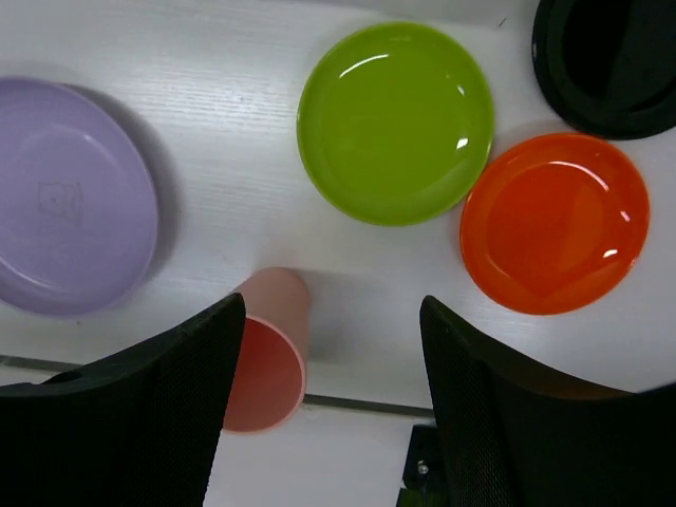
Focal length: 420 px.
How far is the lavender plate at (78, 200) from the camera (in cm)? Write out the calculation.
True size ~ 19.1 cm
Edge pixels: (79, 94), (79, 315)
Apparent size = 315 - 94 = 221 px
Distance from the camera = focal length * true size / apparent size = 420 * 19.1 / 221 = 36.3 cm
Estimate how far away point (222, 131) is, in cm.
33.9
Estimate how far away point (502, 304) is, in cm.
35.8
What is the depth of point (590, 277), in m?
0.353
